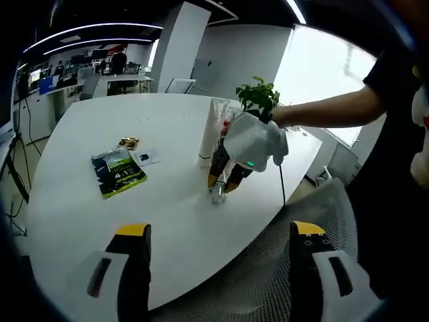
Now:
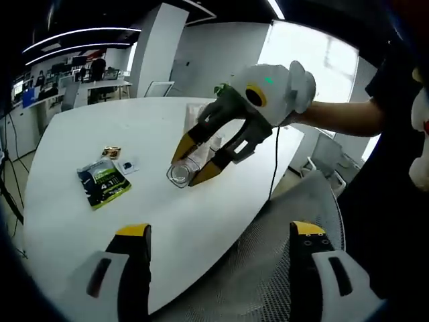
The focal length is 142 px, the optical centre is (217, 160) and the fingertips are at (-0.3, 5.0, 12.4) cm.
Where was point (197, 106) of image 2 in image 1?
[221, 102]
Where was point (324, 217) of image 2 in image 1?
[341, 223]
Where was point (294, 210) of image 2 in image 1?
[309, 216]
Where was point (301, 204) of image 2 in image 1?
[317, 211]
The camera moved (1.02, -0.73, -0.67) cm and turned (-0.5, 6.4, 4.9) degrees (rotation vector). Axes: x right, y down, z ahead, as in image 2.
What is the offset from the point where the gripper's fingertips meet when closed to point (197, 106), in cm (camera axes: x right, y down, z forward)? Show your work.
Match in image 1: (221, 102)
Lens distortion: small
With the camera's turn undone = (221, 102) rotated by (0.5, -6.4, -4.9) degrees = (200, 101)
Disparity in y = 101 - 106 = -5 px, too small to triangulate
Depth by eye: about 31.3 cm
Right of the camera: about -4.7 cm
Down from the camera: about -12.6 cm
From the fingertips = (right, down, depth) - fingertips = (-4.7, -12.6, 31.3) - (-0.3, 5.0, 12.4) = (-4.4, -17.6, 18.9) cm
Would closing now pinch that exact spot? no
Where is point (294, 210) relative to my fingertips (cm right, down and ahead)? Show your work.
Match in image 1: (309, 216)
Lens distortion: too large to triangulate
Depth by eye: about 26.5 cm
Right of the camera: about 17.0 cm
Down from the camera: about 11.0 cm
From the fingertips = (right, down, depth) - fingertips = (17.0, 11.0, 26.5) - (-0.3, 5.0, 12.4) = (17.3, 6.0, 14.1) cm
Would closing now pinch that exact spot? no
